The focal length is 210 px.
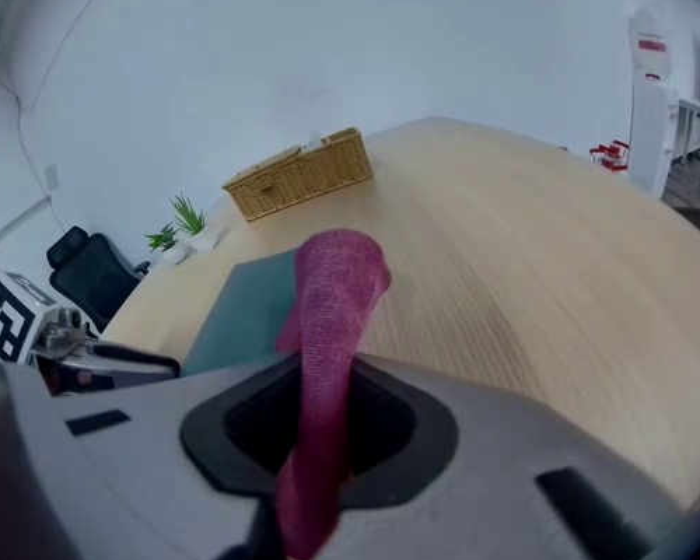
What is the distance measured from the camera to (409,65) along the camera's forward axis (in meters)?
0.541

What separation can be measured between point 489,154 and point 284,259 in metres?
0.396

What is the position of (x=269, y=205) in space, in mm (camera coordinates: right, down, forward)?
(-170, -157, 404)

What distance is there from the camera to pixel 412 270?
0.659ft

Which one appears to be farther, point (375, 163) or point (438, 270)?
point (375, 163)

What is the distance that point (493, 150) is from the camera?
317 millimetres

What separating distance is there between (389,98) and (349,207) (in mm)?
676

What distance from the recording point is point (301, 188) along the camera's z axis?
1.263ft

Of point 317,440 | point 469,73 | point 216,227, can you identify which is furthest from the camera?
point 469,73

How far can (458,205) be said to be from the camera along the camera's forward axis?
9.62 inches

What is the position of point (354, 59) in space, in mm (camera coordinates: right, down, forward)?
(44, -797, 525)

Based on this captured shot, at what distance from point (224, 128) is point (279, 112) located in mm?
257

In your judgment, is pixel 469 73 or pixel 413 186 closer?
pixel 413 186

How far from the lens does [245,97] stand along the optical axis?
582 mm

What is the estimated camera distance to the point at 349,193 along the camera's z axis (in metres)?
0.361

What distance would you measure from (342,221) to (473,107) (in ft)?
2.901

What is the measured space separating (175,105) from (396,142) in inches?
38.00

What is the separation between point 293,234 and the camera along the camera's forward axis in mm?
320

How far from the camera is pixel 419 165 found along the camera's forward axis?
357 mm

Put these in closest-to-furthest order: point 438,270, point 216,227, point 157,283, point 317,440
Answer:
point 317,440 < point 438,270 < point 157,283 < point 216,227

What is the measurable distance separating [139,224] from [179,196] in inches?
17.72

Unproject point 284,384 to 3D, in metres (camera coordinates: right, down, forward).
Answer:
(-0.026, 0.044, 0.081)
